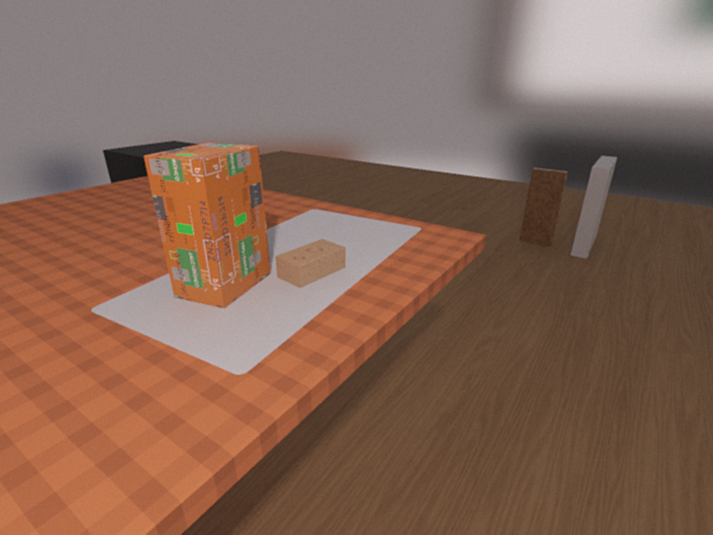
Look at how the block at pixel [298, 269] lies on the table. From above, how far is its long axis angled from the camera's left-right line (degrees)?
48
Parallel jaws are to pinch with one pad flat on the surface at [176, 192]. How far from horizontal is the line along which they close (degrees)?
0
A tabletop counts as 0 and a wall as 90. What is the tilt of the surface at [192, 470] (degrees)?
0
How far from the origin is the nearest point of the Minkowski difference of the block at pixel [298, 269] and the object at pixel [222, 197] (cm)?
1.4
